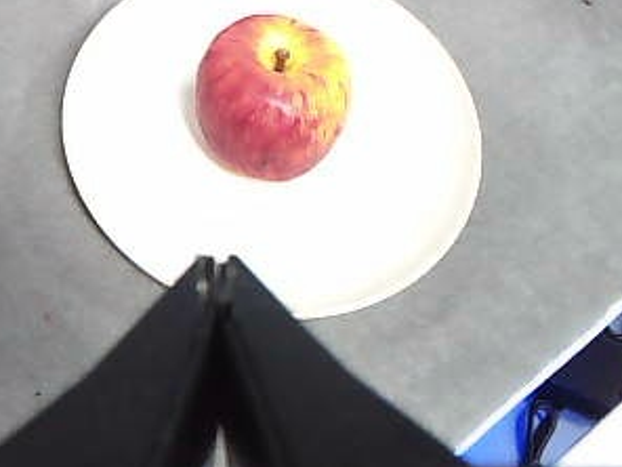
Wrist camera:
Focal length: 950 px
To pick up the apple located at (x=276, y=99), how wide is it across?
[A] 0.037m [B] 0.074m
B
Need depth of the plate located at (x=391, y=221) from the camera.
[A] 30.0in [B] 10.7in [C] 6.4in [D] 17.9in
D
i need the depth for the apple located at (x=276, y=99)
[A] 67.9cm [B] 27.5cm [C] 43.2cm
C
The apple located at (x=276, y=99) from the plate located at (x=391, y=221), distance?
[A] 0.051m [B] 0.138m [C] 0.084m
C
